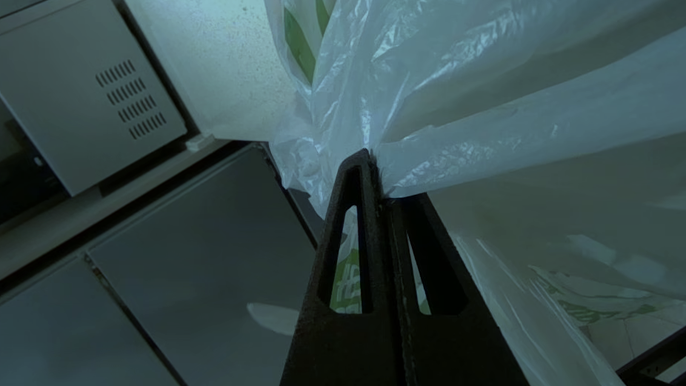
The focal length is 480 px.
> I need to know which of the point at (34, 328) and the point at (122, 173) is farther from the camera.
The point at (122, 173)
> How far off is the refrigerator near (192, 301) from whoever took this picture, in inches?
34.6 inches
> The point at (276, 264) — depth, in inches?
37.8 inches
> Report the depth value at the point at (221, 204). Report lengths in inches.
34.9 inches
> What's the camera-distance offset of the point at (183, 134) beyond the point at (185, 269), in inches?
6.7 inches
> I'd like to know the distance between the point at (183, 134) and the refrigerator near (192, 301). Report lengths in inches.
14.4 inches
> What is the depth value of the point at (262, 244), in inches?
37.0 inches
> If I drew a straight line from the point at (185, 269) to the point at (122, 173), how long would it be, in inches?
10.3 inches
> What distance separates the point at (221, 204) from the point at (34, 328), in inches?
13.8 inches
